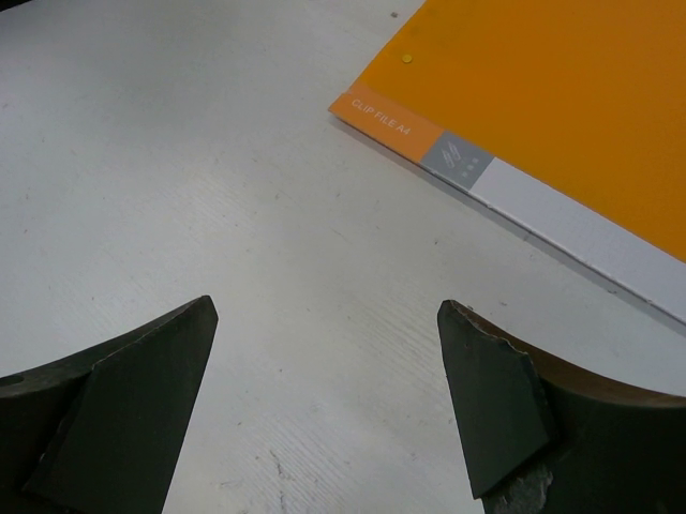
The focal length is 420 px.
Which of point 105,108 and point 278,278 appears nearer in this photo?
point 278,278

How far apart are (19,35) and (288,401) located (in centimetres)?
46.3

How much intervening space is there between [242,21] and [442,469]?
0.408 m

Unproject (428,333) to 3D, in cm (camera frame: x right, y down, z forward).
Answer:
(5.7, 4.7, 28.0)

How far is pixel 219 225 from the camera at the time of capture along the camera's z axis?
32.6 centimetres

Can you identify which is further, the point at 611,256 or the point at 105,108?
the point at 105,108

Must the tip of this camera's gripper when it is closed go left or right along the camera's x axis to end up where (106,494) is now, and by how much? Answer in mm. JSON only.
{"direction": "left", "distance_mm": 42}

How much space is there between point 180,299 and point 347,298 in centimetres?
12.5

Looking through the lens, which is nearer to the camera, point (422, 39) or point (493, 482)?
point (493, 482)

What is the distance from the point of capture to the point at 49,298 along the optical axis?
327mm

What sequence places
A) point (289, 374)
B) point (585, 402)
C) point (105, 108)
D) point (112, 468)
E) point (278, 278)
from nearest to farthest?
point (585, 402), point (112, 468), point (289, 374), point (278, 278), point (105, 108)

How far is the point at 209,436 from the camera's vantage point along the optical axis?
27.8cm

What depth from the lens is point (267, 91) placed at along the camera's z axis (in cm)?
36.1

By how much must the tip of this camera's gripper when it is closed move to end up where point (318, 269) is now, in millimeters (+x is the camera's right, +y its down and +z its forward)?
(-11, -12, 155)

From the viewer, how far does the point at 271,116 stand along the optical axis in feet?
1.155

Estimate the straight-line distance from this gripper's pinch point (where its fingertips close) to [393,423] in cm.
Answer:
14.9

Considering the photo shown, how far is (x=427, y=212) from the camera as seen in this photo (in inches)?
12.08

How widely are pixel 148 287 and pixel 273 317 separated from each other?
0.103 meters

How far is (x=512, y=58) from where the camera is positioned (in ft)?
1.069

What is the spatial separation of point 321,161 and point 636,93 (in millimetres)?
238

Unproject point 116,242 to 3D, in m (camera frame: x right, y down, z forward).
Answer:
(-0.182, -0.017, 0.335)

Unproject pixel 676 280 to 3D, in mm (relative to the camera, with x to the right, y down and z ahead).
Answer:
(209, 10, 259)

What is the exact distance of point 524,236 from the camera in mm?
291

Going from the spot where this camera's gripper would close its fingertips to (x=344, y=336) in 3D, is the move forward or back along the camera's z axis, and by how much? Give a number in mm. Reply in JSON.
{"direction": "forward", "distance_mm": 137}

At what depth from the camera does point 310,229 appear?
315 millimetres

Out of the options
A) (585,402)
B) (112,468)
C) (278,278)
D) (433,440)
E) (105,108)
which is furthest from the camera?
(105,108)

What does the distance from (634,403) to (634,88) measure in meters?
0.336
